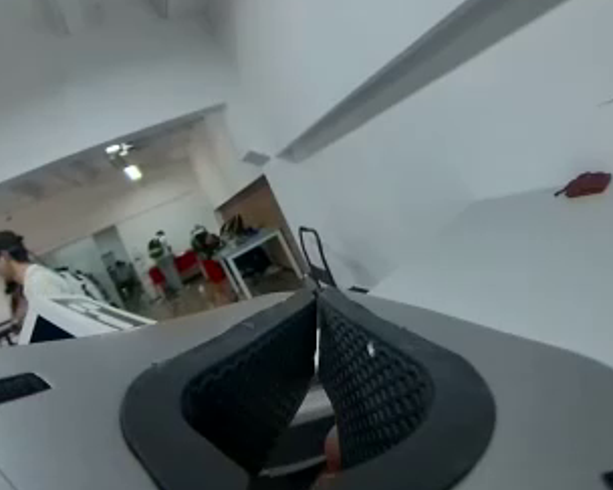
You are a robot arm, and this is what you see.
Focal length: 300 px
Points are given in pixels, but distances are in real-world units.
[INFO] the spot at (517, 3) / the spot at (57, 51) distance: 2.64 metres.
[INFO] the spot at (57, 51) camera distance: 1.48 metres.
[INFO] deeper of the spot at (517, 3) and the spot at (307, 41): The spot at (307, 41).
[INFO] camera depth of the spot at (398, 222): 1.65 metres.
